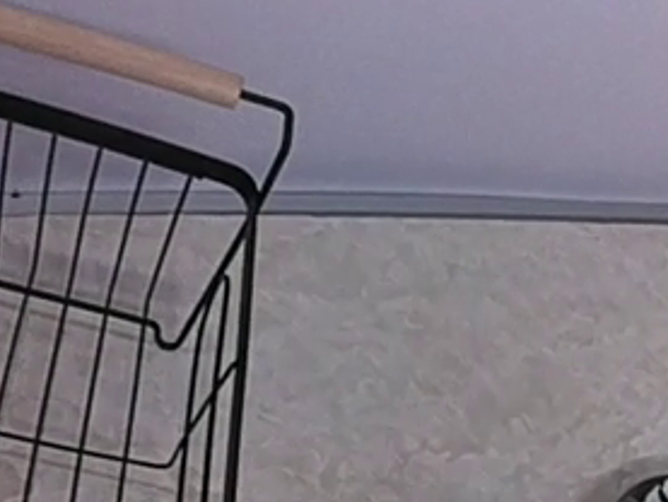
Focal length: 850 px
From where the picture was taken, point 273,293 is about 61.6 cm away.
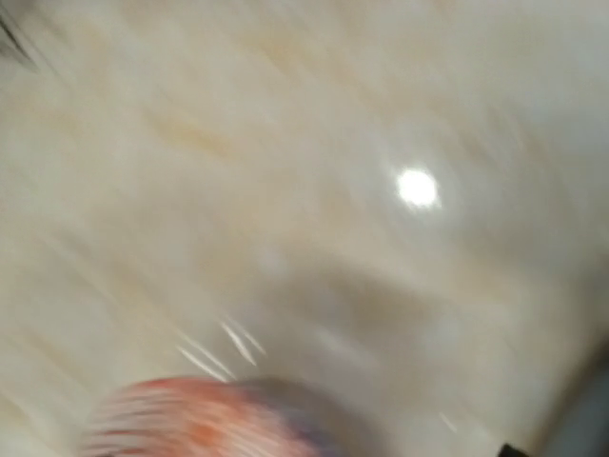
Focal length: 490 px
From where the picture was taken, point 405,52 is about 19.1 cm away.
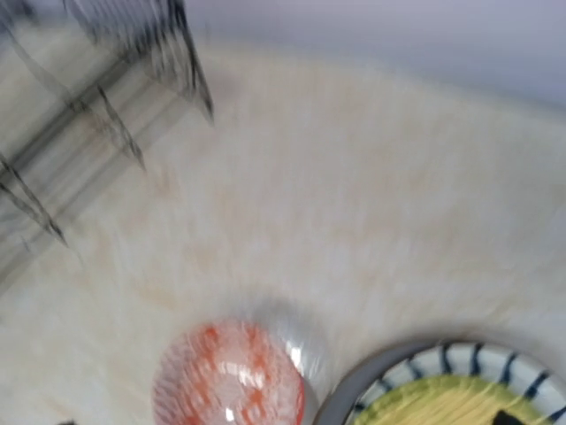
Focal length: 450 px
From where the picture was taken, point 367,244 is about 41.4 cm away.
